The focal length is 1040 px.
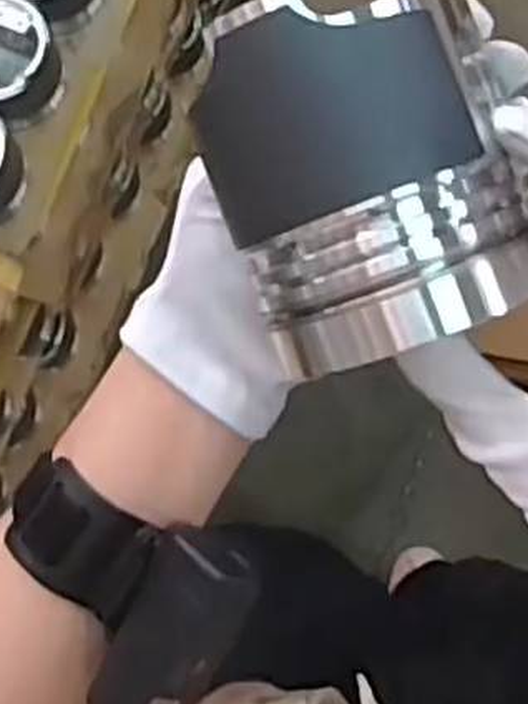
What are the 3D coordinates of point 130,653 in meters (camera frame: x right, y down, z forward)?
(-0.044, 0.098, 0.360)

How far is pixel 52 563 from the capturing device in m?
0.366

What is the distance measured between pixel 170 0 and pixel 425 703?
881 mm

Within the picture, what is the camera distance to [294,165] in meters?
0.306

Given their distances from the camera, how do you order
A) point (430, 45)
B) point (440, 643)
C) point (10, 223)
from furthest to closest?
1. point (10, 223)
2. point (440, 643)
3. point (430, 45)

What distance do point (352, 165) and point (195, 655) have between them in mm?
166

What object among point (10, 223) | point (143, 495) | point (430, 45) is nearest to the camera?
point (430, 45)

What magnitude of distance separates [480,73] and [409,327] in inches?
3.42

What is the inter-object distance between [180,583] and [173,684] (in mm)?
34

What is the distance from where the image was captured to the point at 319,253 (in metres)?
0.318

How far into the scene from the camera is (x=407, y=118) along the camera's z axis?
29.8 centimetres

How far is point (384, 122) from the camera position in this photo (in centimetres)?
29.9

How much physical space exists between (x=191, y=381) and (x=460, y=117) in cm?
13.6

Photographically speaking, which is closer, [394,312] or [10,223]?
[394,312]

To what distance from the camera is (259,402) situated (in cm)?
37.6

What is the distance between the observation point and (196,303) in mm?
365

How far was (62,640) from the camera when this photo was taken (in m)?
0.394

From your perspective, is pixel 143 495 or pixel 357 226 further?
pixel 143 495

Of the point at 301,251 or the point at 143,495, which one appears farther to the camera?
the point at 143,495

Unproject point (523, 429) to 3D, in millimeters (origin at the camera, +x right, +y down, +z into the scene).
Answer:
(76, 22, 308)

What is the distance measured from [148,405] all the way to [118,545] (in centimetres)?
4.8

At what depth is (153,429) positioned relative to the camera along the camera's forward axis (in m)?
0.374

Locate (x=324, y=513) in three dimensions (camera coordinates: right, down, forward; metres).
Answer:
(0.085, 0.221, 1.483)
